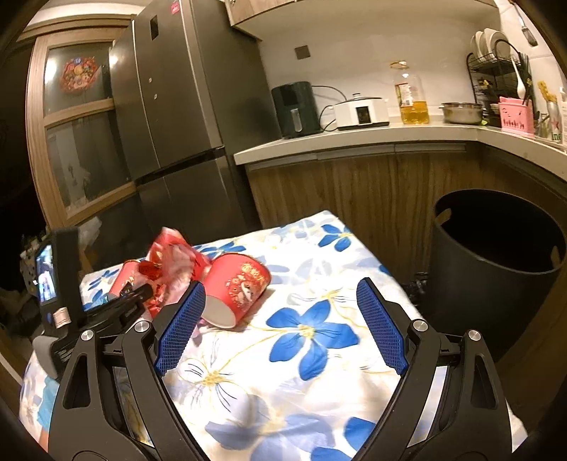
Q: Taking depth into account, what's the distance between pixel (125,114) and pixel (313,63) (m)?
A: 1.129 m
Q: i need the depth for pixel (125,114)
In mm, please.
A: 844 mm
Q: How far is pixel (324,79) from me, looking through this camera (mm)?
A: 1044 mm
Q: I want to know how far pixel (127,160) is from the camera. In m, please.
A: 0.999 m
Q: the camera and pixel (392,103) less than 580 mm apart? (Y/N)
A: N
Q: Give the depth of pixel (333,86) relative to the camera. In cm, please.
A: 104.4 cm
